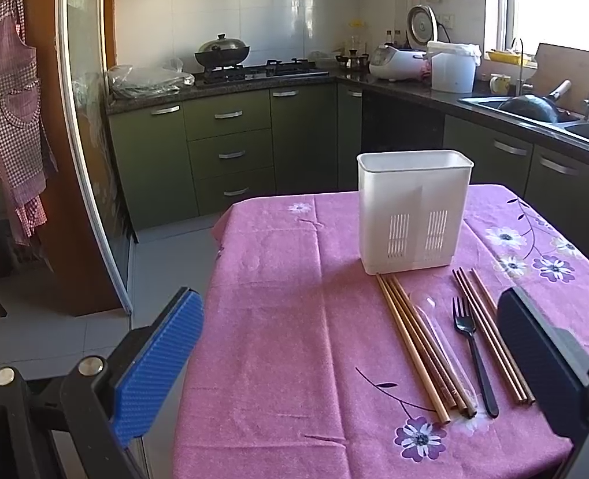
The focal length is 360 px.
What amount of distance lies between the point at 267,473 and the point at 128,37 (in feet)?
7.609

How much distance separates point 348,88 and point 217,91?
699mm

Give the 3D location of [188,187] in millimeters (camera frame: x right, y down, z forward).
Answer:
(-590, -271, 1897)

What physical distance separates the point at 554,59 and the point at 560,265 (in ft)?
3.994

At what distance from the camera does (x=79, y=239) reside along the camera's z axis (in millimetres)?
1239

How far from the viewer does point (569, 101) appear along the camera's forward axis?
39.71 inches

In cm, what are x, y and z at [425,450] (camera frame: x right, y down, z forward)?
(10.7, 19.4, 26.3)

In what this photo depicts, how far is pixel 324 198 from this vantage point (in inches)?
27.60

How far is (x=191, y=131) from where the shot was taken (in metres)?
1.735

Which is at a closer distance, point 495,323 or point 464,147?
point 495,323

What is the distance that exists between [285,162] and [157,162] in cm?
73.0

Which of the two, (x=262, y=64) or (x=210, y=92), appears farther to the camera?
(x=262, y=64)

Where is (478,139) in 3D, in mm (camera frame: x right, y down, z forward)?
(605, -325, 1030)

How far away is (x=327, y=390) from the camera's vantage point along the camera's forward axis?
1.108 ft

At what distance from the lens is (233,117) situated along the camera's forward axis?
5.830ft

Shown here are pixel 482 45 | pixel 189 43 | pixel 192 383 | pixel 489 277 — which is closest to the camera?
pixel 192 383

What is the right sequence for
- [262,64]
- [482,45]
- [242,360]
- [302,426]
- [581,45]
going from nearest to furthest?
[302,426], [242,360], [581,45], [482,45], [262,64]

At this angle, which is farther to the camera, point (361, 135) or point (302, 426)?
point (361, 135)

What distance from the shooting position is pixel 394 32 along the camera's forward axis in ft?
6.196

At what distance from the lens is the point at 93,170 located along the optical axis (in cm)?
128.9

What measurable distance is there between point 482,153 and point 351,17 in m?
1.771

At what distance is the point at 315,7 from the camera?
6.848 feet

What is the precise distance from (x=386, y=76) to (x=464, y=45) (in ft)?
1.449
